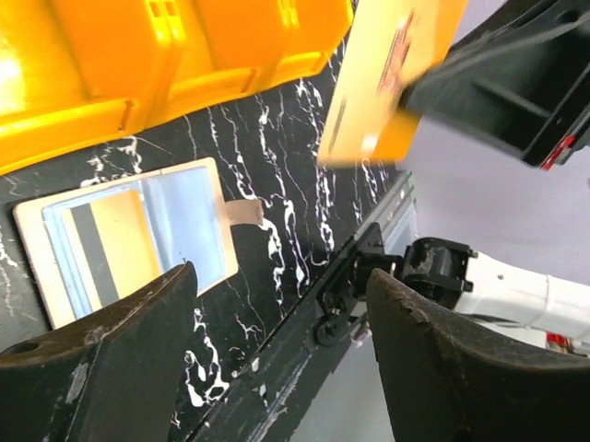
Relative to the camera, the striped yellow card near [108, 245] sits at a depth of 10in.
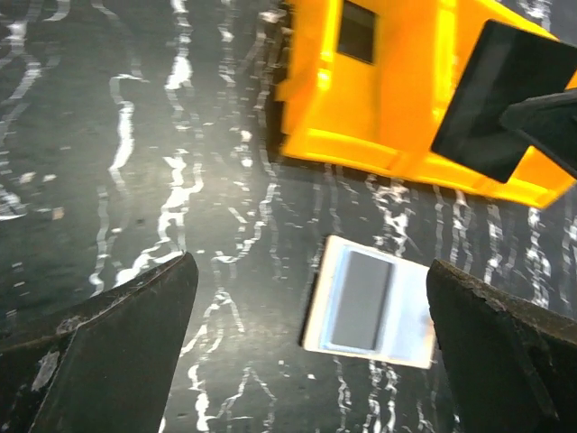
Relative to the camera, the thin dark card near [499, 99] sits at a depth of 9in.
